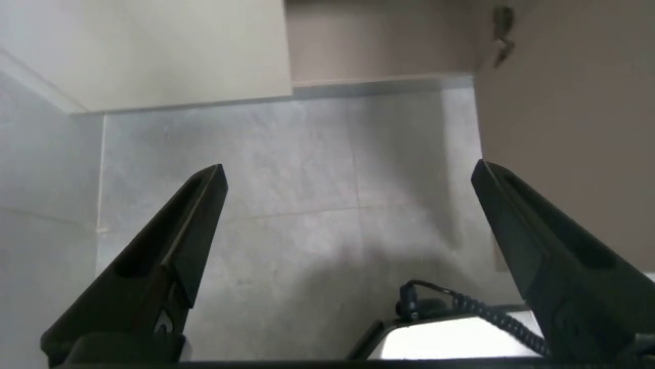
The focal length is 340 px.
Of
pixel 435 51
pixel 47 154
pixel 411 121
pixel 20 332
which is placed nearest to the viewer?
pixel 20 332

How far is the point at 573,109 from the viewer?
455 millimetres

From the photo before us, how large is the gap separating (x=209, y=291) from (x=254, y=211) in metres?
0.183

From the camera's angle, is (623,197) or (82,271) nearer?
(623,197)

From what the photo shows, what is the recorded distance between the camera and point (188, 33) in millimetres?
470

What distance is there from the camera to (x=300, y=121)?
0.773 metres

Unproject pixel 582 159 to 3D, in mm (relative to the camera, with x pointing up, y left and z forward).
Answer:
(44, -354, 447)

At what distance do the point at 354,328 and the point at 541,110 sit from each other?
510mm

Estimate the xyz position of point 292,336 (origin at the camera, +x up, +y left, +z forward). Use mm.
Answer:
(-285, 61, 658)

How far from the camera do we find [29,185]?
532mm

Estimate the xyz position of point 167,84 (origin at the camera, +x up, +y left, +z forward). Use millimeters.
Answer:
(187, 272, 583)

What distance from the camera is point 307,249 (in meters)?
0.702

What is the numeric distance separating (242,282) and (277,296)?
0.257 feet

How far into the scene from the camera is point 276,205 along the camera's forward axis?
0.725 meters

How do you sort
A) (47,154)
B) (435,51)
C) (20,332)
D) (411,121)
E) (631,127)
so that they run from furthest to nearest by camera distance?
(411,121) > (435,51) > (47,154) > (20,332) > (631,127)

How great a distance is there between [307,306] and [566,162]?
0.510 meters

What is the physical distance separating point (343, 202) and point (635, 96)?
19.45 inches

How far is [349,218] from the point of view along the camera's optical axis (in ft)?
2.367

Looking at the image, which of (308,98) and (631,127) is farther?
(308,98)

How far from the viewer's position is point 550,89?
1.611ft

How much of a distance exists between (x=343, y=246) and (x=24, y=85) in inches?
24.56

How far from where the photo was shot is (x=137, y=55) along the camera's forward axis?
50.4cm

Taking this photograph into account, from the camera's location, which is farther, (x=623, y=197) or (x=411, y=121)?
(x=411, y=121)
